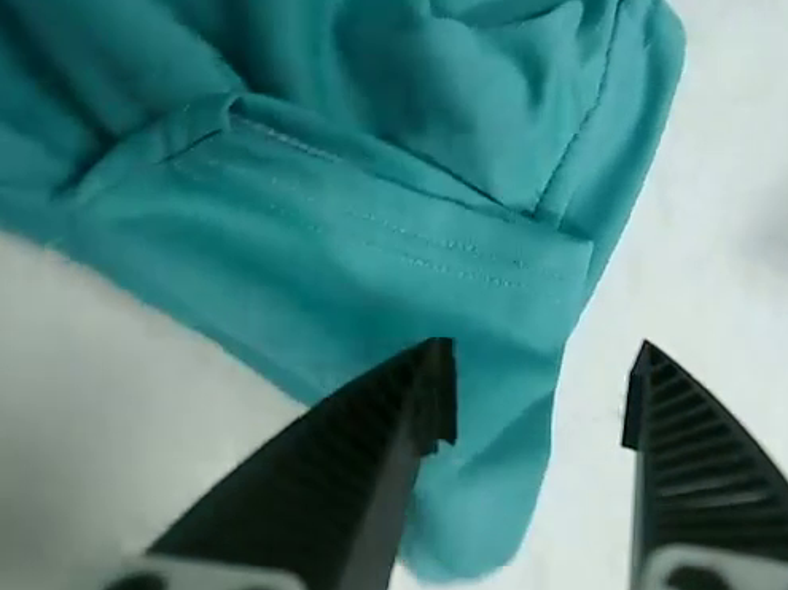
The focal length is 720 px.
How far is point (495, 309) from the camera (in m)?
0.20
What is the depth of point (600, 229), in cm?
20.3
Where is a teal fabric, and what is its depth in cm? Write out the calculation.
Pixel: (344, 118)
Edge pixels: (8, 229), (620, 229)
Size in pixels = 620 - 8 = 612 px
Actual size ≈ 16.4 cm
Depth = focal length × actual size / size in pixels = 720 × 16.4 / 612 = 19.3 cm
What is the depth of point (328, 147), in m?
0.19
